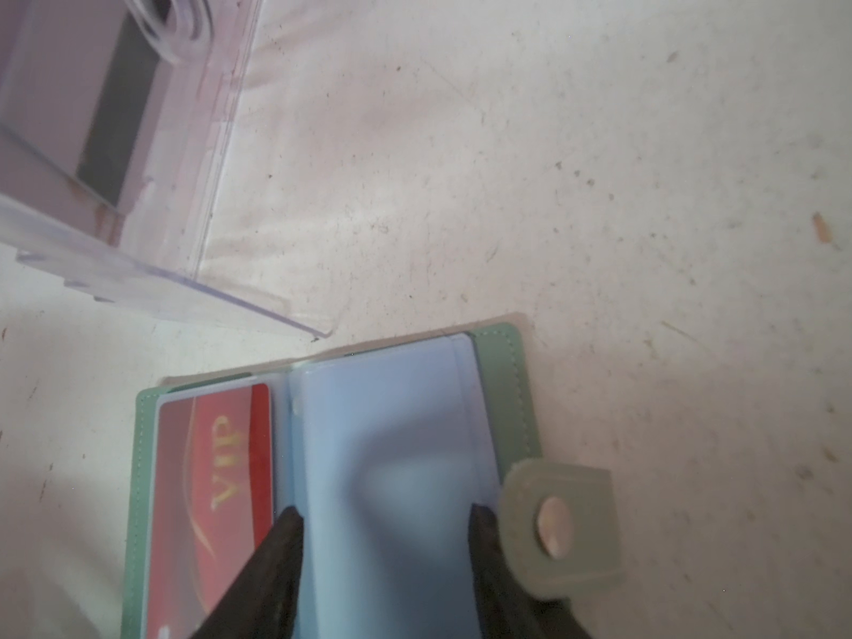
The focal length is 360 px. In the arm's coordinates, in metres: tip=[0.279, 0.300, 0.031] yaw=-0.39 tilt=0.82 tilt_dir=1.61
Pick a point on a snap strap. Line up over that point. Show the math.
Snap strap: at (559, 524)
Spot straight below the gripper: (403, 511)
Error right in the picture ≈ 0.044 m
Error up in the picture ≈ 0.007 m (as if seen from straight overhead; perspective puts the point's pixel below the landing spot)
Picture right, in the arm's axes = (cos(yaw), sin(yaw)) = (cos(-0.39), sin(-0.39)) = (0.925, -0.380)
Picture up, in the arm's axes = (-sin(yaw), cos(yaw)) = (0.380, 0.925)
Move = error right * picture right + error up * picture up = 0.044 * (0.925, -0.380) + 0.007 * (0.380, 0.925) = (0.043, -0.010) m
Goal = tip + move = (0.279, 0.300) + (0.043, -0.010) = (0.322, 0.290) m
Length of the move = sqrt(0.043^2 + (-0.010)^2) = 0.044 m
Lined up before the move (within 0.02 m)? 0.044 >= 0.02, so no
